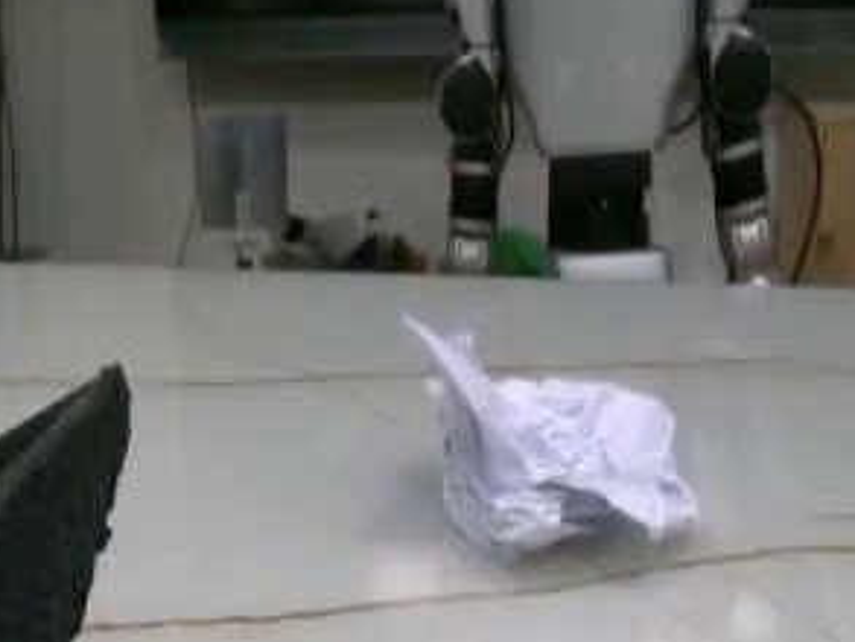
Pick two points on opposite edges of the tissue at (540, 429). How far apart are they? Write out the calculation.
Physical size ≈ 11.5 cm
Edges: (440, 451), (660, 403)
Apparent size = √((660 - 440)² + (451 - 403)²) = 225 px
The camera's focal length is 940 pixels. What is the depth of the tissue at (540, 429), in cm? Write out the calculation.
Depth = focal length × physical size / apparent size = 940 × 11.5 / 225 = 48.0 cm
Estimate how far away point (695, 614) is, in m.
0.389
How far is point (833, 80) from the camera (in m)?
2.200
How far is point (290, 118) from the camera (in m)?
2.486
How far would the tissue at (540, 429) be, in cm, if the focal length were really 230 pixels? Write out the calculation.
Depth = focal length × physical size / apparent size = 230 × 11.5 / 225 = 11.8 cm
